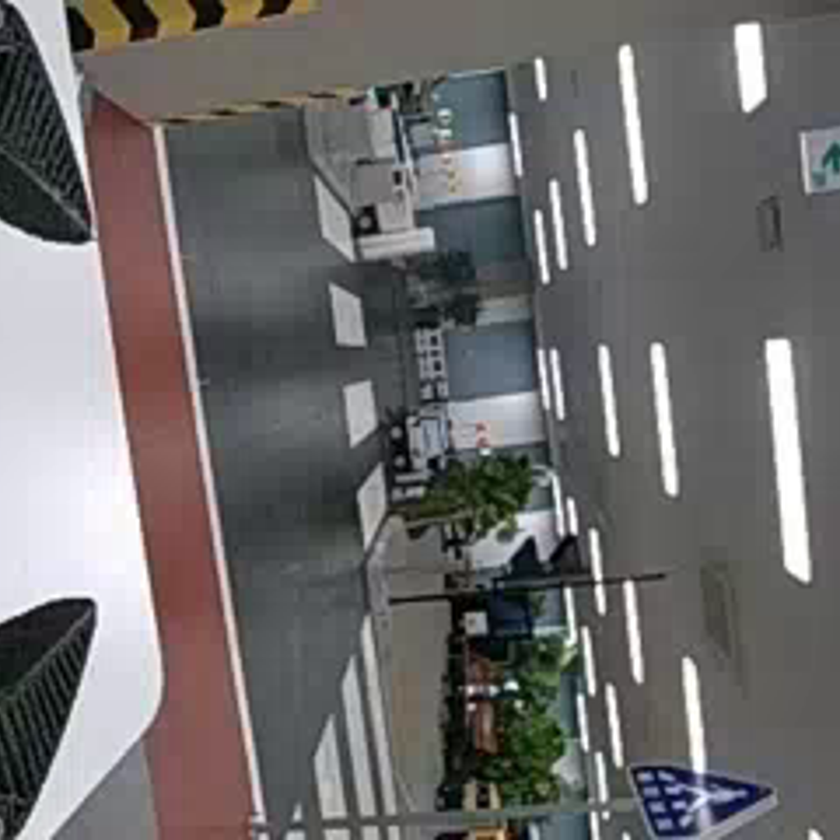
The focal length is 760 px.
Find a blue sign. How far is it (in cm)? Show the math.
Location: (708, 796)
Endpoints: (642, 803), (775, 803)
Size in pixels = 775 - 642 = 133 px
True size: about 45.8 cm
Depth = focal length * true size / size in pixels = 760 * 45.8 / 133 = 261.7 cm
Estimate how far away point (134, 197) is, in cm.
288.3
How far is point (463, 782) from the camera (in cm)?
914.2
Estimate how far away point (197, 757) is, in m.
2.789
